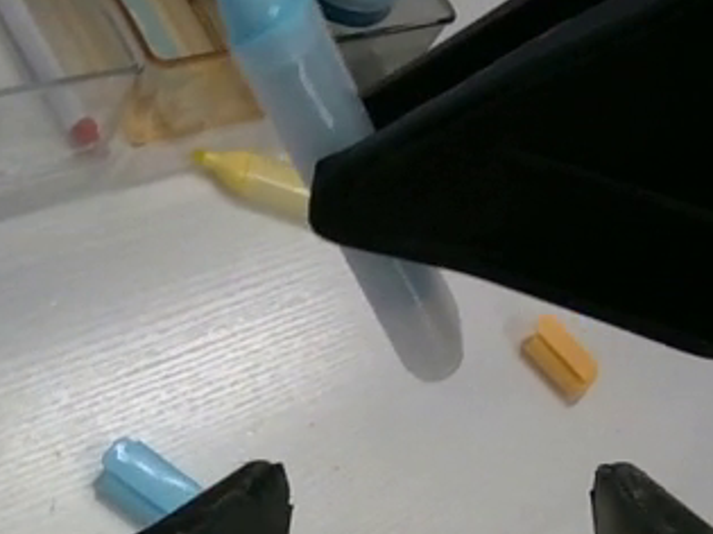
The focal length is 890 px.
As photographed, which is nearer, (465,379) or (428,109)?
(428,109)

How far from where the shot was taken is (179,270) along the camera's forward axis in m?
0.41

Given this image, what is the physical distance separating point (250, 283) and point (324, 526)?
0.12m

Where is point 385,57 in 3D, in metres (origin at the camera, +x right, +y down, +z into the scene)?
(0.016, -0.104, 0.462)

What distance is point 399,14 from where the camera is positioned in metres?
0.45

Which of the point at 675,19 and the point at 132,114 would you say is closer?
the point at 675,19

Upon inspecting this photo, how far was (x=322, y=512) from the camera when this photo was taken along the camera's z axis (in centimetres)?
37.6

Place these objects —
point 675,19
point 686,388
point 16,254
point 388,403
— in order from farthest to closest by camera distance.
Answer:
point 686,388 > point 388,403 > point 16,254 > point 675,19

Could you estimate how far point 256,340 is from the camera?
404 millimetres

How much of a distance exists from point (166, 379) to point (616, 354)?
0.25 meters

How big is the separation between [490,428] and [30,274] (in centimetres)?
21.6

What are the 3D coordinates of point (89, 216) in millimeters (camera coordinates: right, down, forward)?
(-114, -21, 404)

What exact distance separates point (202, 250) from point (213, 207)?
24mm

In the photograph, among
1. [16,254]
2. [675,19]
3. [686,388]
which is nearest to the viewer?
[675,19]

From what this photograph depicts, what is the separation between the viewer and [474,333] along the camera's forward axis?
1.479ft

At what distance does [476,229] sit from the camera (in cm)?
15.7

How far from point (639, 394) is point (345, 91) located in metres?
0.36

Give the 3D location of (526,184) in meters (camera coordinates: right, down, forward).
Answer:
(0.029, -0.014, 0.151)

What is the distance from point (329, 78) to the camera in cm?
15.6

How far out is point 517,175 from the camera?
5.93 inches

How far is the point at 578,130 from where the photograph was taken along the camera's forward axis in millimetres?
144

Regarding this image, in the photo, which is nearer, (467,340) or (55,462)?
(55,462)

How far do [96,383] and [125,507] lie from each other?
0.05 m
